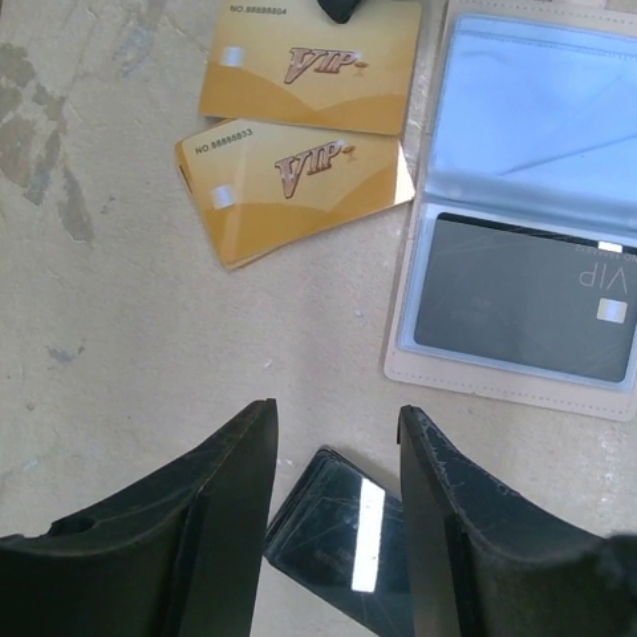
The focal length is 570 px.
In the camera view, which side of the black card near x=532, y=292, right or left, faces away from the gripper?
right
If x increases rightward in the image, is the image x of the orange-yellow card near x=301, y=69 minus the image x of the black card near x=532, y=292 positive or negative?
negative
